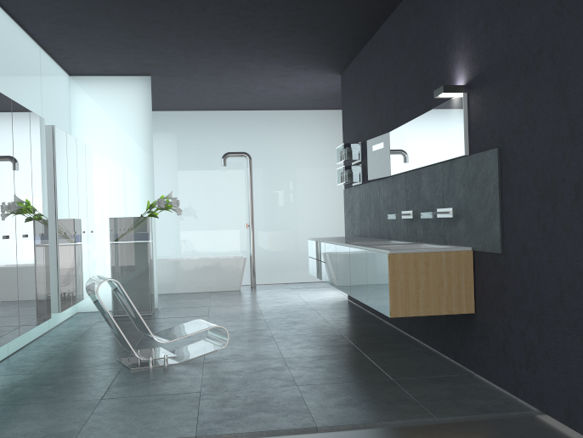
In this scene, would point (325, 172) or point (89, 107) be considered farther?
point (325, 172)

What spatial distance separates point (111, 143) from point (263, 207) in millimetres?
4753

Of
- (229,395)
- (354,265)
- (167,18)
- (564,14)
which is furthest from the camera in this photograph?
(167,18)

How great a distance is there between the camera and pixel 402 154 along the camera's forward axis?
848cm

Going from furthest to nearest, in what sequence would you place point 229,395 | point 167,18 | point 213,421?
point 167,18
point 229,395
point 213,421

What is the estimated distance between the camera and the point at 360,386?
606cm

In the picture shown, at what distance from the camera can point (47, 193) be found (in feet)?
28.1

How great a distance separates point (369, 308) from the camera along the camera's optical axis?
1087 cm

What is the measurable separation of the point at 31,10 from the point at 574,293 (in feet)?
22.3

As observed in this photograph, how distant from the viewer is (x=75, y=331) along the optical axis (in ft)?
33.1

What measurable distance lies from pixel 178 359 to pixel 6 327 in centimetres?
163

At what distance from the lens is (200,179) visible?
1627cm

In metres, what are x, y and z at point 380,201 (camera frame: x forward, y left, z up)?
(9.80, -1.16, 0.22)

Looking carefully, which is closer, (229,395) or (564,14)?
(564,14)

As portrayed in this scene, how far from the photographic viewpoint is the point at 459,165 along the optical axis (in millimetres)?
6531

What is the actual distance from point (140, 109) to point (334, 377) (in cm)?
724

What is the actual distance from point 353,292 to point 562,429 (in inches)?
136

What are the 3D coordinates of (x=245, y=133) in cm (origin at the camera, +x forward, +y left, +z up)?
(1637, 99, 185)

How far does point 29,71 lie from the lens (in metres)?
9.65

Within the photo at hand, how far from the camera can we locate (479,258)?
6.13m

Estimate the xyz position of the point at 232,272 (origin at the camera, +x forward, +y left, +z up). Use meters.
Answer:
(15.14, 1.17, -1.07)

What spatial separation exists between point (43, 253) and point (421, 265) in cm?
428

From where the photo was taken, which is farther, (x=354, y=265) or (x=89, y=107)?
(x=89, y=107)
